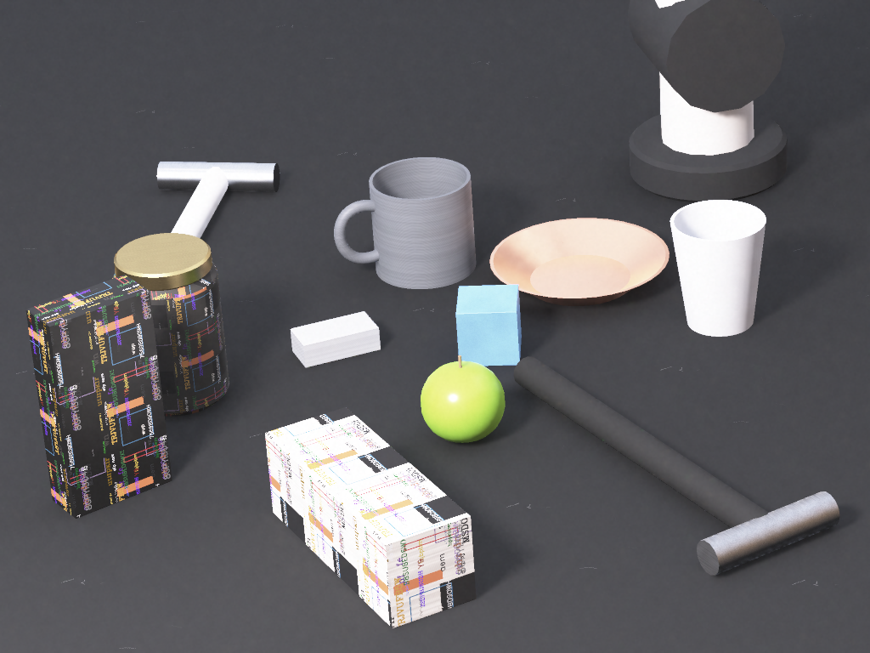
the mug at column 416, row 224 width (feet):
0.4
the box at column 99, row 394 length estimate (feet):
0.6
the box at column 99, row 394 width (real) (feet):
0.3
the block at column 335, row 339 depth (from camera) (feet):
8.3
